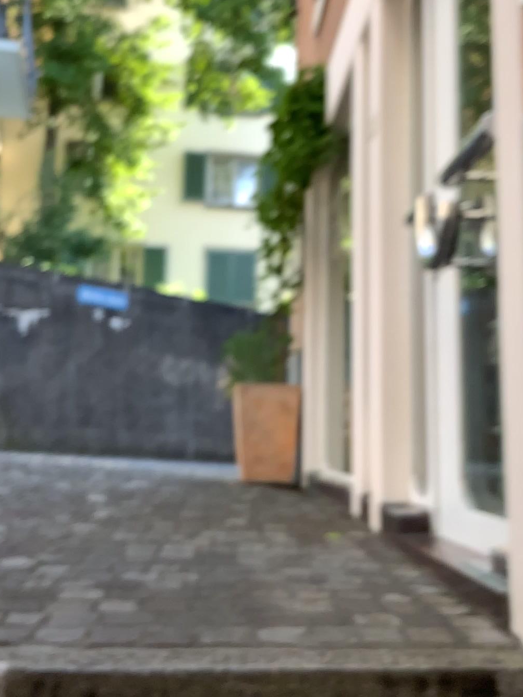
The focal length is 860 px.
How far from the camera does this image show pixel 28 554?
2326 millimetres

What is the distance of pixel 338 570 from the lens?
2.18 meters

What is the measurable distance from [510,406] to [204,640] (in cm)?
72

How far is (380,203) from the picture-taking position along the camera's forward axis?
10.5ft

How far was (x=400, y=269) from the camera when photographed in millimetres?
3023

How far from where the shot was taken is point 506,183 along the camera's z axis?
1.70m

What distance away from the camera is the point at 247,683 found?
146 centimetres

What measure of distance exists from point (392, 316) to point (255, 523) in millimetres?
874

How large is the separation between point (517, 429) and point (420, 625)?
43 centimetres

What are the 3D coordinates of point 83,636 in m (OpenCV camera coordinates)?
(-0.32, 0.52, 1.60)

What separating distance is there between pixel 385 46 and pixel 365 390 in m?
1.32

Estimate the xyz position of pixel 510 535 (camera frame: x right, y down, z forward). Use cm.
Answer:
(47, 36, 164)

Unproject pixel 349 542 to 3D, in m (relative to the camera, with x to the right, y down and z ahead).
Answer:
(0.26, 0.58, 2.60)

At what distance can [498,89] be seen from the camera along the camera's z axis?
175 centimetres

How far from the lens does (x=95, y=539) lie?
2591 mm

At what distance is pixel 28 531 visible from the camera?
272 cm
